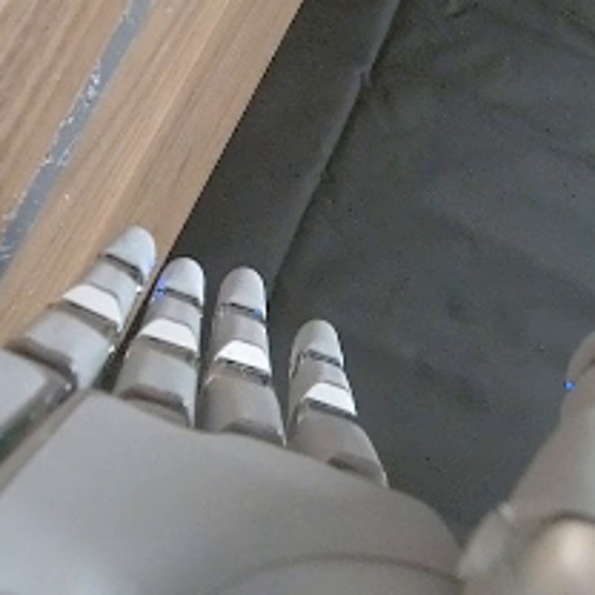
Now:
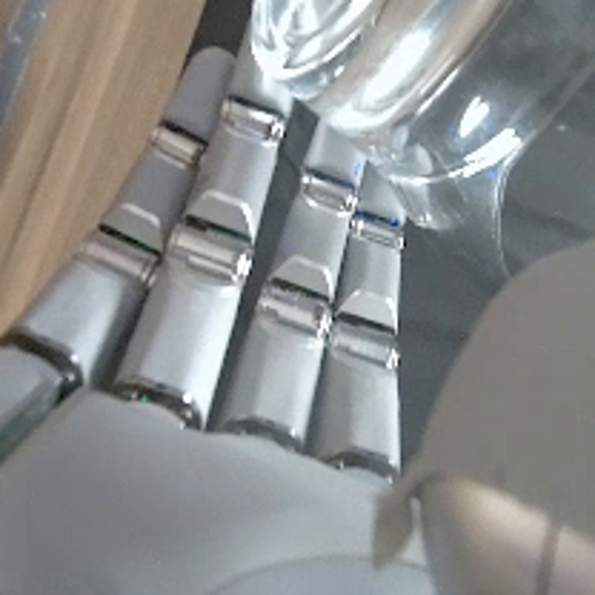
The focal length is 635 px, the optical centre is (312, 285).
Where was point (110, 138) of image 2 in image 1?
out of view
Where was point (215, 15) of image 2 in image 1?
out of view
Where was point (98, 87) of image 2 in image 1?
out of view
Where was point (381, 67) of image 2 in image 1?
out of view
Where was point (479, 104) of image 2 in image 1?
out of view
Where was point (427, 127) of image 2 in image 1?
out of view
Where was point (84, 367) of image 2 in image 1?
on the gripper
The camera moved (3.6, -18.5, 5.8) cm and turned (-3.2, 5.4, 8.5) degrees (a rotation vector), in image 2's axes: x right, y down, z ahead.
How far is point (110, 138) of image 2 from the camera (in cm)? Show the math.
Same point in image 1: out of view, so can't triangulate
Depth ≈ 32.6 cm
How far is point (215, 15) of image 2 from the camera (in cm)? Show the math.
Same point in image 1: out of view, so can't triangulate
Depth ≈ 45.8 cm
